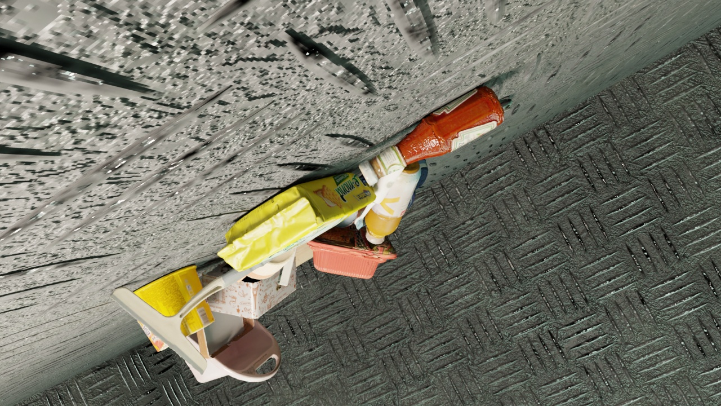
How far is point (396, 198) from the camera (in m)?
0.887
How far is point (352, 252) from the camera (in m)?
0.997
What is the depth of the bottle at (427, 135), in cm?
70.8
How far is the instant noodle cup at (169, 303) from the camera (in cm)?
92.0
